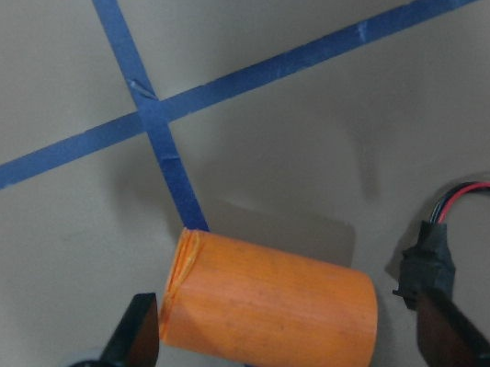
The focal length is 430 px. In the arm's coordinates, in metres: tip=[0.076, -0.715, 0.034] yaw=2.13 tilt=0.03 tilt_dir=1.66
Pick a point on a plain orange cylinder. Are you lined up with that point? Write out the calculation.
Plain orange cylinder: at (271, 306)
Going straight down, the gripper lands at: (283, 299)
Error right in the image ≈ -0.004 m
Error up in the image ≈ -0.003 m
Image right, in the arm's axes = (cos(yaw), sin(yaw)) = (cos(2.13), sin(2.13)) = (-0.531, 0.848)
Image up, in the arm's axes = (-sin(yaw), cos(yaw)) = (-0.848, -0.531)
Move = error right × image right + error up × image up = -0.004 × (-0.531, 0.848) + (-0.003) × (-0.848, -0.531) = (0.005, -0.002) m
New position = tip + move = (0.076, -0.715) + (0.005, -0.002) = (0.081, -0.717) m
Length of the move = √(0.005² + (-0.002)²) = 0.005 m
Lined up (within 0.02 m)? 0.005 < 0.02, so yes
